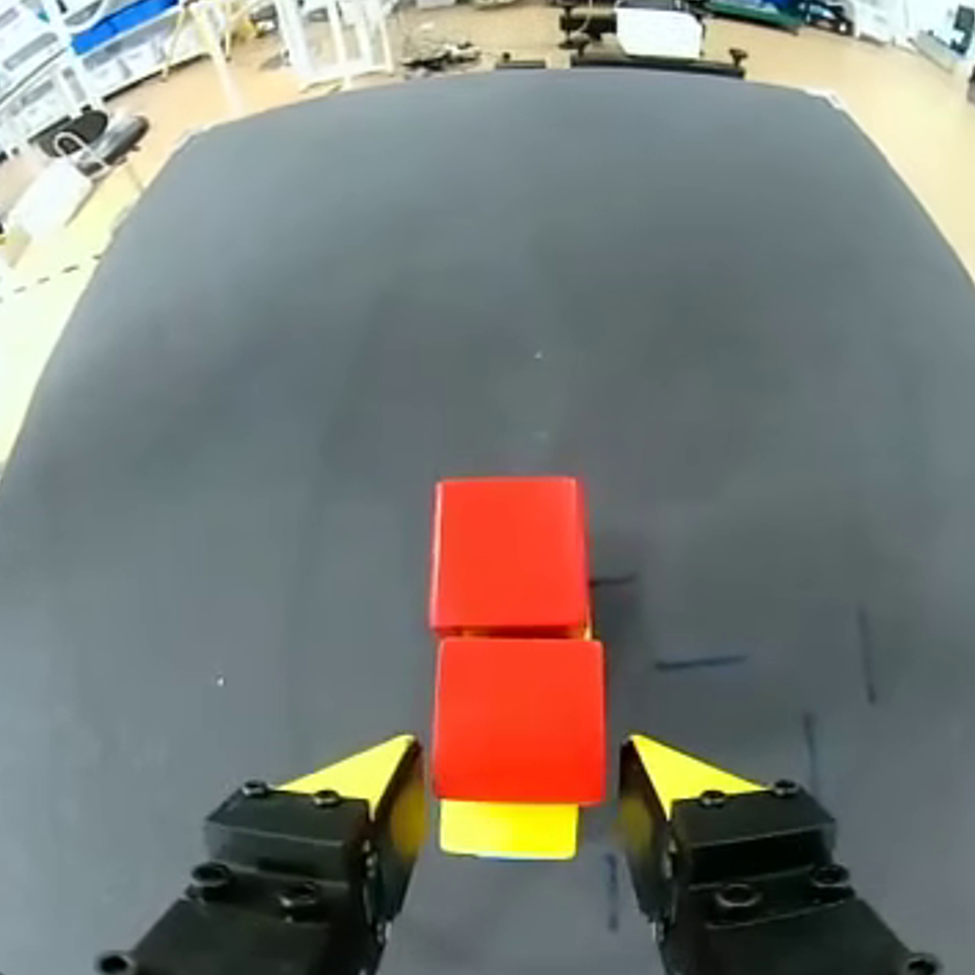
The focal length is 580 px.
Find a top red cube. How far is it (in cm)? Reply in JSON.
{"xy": [508, 538], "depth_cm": 11.2}
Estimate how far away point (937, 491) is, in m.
0.241
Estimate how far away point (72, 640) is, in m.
0.223
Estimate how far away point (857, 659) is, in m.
0.214
